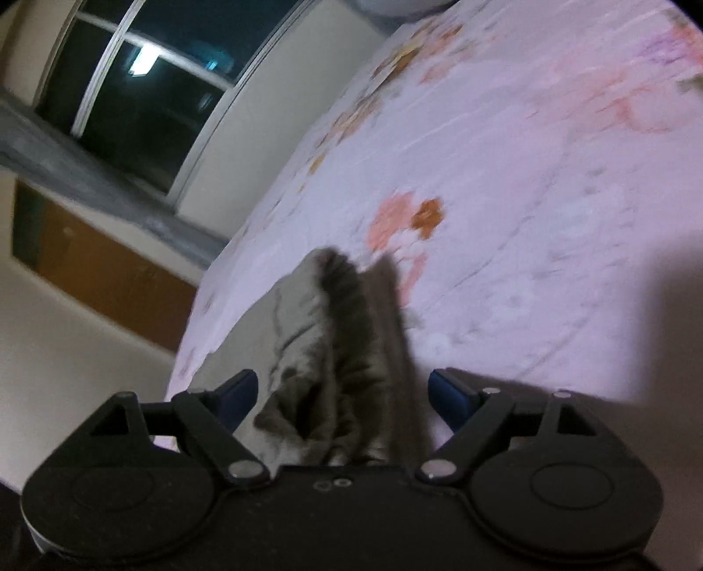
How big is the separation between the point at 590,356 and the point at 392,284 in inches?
5.38

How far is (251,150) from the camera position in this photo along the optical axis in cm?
157.8

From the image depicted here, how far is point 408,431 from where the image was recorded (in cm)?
13.5

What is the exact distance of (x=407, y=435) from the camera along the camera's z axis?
0.13 m

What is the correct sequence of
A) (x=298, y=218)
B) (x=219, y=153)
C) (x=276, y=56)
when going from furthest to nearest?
(x=219, y=153)
(x=276, y=56)
(x=298, y=218)

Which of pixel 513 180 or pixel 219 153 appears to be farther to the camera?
pixel 219 153

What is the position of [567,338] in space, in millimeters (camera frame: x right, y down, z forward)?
(84, 14, 102)

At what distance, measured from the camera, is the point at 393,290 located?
0.21 m

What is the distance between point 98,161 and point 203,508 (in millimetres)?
2204

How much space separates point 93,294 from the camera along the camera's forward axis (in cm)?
199.5

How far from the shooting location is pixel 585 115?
0.13 meters

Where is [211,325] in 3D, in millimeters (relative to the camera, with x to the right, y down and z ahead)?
(-358, 65, 815)

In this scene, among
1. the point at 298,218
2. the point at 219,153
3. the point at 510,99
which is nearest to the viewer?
the point at 510,99

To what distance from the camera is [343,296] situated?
200 mm

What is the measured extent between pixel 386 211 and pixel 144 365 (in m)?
2.66

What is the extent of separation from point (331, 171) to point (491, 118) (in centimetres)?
33.6

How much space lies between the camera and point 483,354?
5.27 inches

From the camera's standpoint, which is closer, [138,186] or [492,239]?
[492,239]

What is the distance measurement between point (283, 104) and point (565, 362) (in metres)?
1.74

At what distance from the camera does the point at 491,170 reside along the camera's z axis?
0.18 meters

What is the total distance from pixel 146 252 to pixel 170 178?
52.2 cm

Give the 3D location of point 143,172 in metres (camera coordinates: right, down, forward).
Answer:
(-1.252, -0.796, 1.624)

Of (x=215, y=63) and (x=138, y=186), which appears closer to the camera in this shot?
(x=215, y=63)
